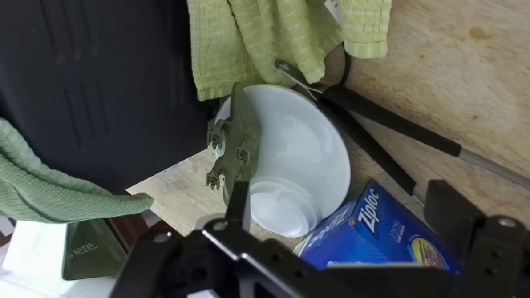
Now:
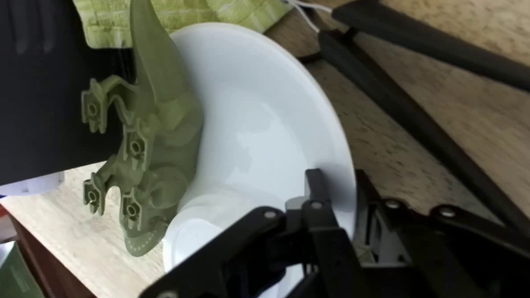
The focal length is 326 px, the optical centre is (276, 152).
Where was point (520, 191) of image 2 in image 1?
[413, 170]
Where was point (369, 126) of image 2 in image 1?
[344, 136]
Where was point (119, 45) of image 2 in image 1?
[212, 97]
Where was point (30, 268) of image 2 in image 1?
hidden
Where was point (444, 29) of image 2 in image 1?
[376, 95]
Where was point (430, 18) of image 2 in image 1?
[369, 90]
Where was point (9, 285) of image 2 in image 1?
[88, 228]
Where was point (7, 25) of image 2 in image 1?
[168, 98]
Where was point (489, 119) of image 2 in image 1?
[398, 137]
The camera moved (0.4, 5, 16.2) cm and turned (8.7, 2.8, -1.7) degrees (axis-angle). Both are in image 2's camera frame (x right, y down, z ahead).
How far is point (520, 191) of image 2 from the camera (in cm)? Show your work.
Same point in image 1: (413, 170)
Lens distortion: small
With the camera's turn undone = (413, 170) rotated by (-8.7, -2.8, 1.7) degrees = (396, 224)
Disparity in x = 396 − 520 = -124 px
Pixels from centre = 396 − 276 = 120 px
Depth = (focal length × move right − pixels from centre × move ahead) / disparity = (326 × 0.4 − 120 × 16.2) / (-124) = (130.4 − 1944) / (-124) = -1813.6 / (-124) = 14.6 cm
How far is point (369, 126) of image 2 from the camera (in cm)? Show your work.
Same point in image 1: (344, 136)
Lens distortion: small
With the camera's turn undone = (344, 136) rotated by (-8.7, -2.8, 1.7) degrees = (327, 187)
Disparity in y = 187 − 126 = 61 px
Pixels from centre = 187 − 152 = 35 px
Depth = (focal length × move down − pixels from centre × move ahead) / disparity = (326 × 5 − 35 × 16.2) / 61 = (1630 − 567) / 61 = 1063 / 61 = 17.4 cm
